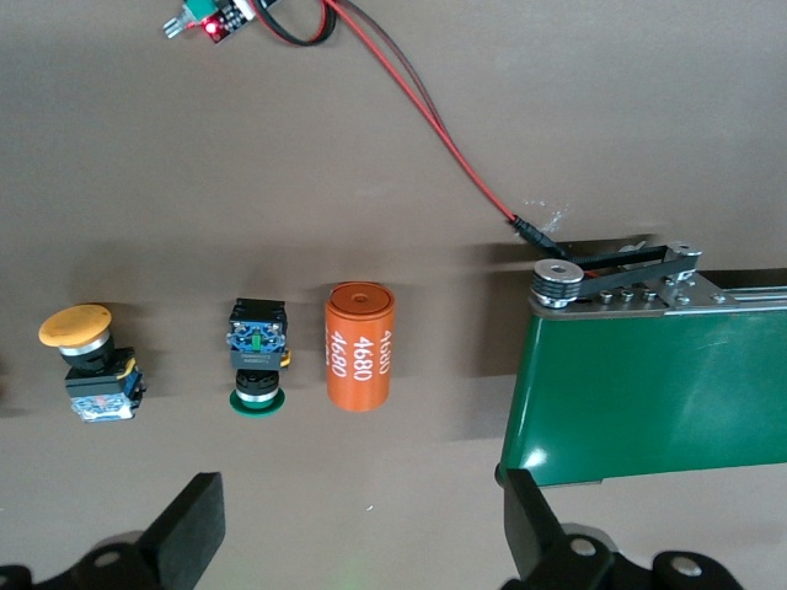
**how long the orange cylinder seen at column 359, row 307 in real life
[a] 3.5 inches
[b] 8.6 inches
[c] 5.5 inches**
a

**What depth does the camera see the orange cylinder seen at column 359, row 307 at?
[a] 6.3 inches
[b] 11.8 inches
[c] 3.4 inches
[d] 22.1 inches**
b

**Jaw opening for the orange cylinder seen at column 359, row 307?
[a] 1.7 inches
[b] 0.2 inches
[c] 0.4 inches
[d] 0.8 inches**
a

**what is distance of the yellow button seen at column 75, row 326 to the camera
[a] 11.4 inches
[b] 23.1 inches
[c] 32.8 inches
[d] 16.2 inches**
a

